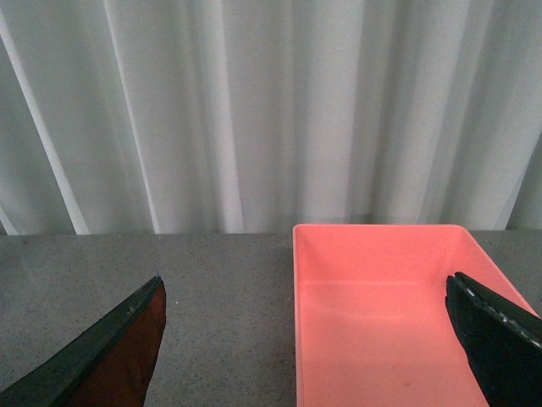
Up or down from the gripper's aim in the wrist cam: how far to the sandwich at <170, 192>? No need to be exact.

I can't find the sandwich in this picture.

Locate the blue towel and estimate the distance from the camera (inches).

I don't see any blue towel in this image.

In which lateral direction, left or right, does the bin at <381, 322> sit relative to the gripper?

Right.

